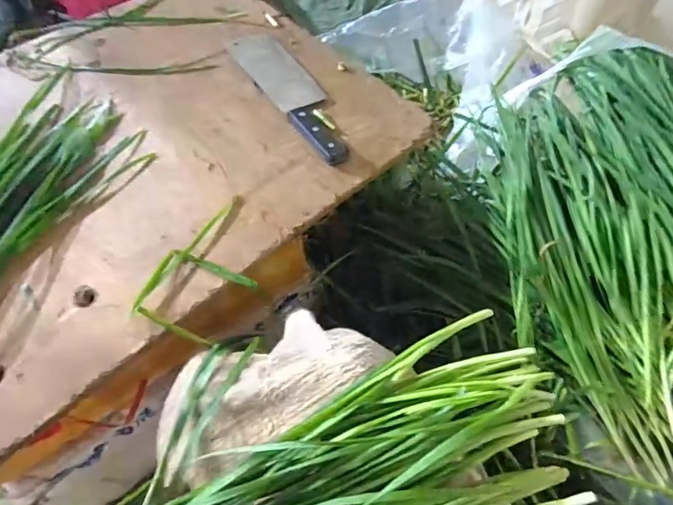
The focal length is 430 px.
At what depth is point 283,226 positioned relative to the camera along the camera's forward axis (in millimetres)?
475

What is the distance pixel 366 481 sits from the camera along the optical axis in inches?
11.89

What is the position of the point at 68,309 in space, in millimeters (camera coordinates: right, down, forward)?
(-258, 55, 424)

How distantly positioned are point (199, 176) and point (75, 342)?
214mm

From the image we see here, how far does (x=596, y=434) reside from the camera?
1.593ft

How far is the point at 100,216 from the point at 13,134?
17.6cm

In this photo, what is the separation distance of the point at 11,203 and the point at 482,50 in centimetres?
66.7

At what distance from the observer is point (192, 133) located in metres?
0.540

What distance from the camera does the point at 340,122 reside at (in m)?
0.550

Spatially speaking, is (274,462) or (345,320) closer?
(274,462)

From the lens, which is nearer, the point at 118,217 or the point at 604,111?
the point at 118,217

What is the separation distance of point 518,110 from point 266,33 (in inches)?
14.74

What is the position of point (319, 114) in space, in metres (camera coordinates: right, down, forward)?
(-0.021, -0.175, 0.550)

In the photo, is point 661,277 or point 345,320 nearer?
point 661,277

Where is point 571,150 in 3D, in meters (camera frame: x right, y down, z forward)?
(0.286, -0.124, 0.525)

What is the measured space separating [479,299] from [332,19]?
1138mm

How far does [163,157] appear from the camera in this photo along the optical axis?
1.710ft

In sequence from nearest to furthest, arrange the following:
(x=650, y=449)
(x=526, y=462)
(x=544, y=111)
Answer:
(x=650, y=449) < (x=526, y=462) < (x=544, y=111)

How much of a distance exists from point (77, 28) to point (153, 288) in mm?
474

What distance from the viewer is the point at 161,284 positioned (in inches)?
16.98

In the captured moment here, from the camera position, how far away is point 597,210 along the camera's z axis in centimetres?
49.0

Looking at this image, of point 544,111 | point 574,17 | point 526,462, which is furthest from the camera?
point 574,17

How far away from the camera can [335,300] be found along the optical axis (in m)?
0.658
